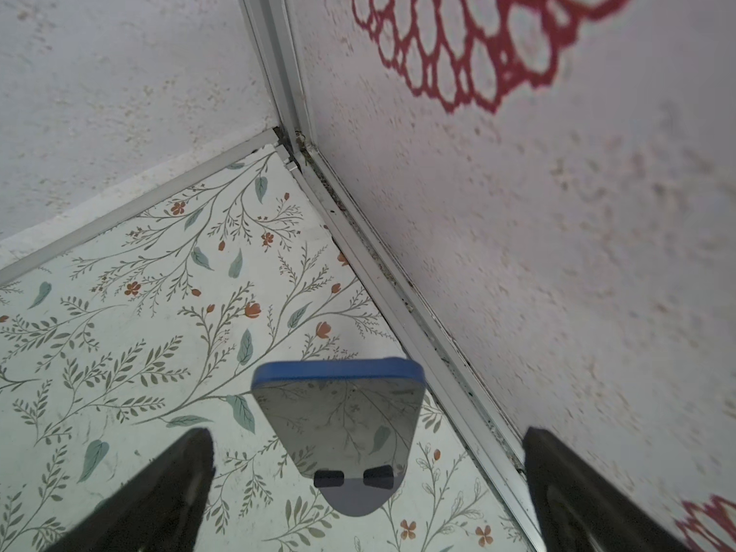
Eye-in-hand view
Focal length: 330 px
In this picture, how far from the camera is the spot at x=691, y=336?

0.127 m.

quick q: the spot at x=606, y=54 farther from cam than the spot at x=83, y=197?

No.

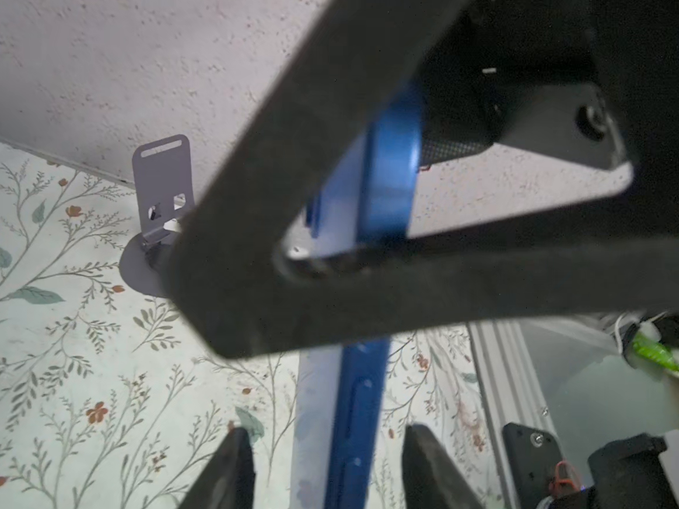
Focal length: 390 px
In this picture, how far from the camera is the spot at x=626, y=462?

0.322 m.

quick q: the spot at x=72, y=418 farther from cam than the spot at x=498, y=473?

No.

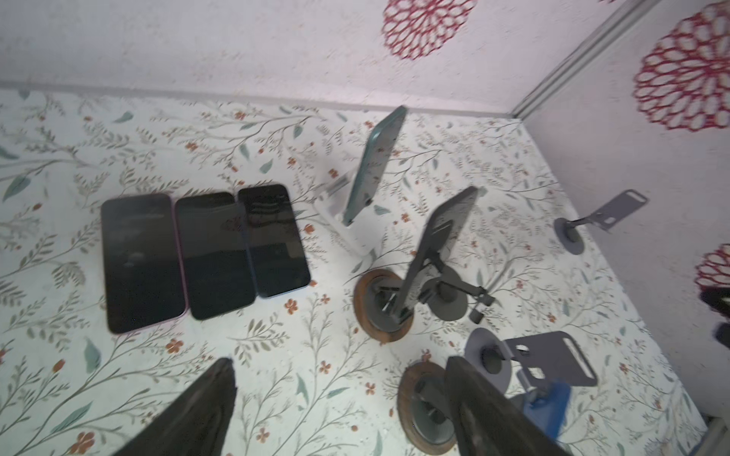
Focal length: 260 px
In this picture, how far from the camera is the spot at x=251, y=139?

0.405 m.

quick q: the spot at x=453, y=257 farther from cam than the spot at x=591, y=217?

No.

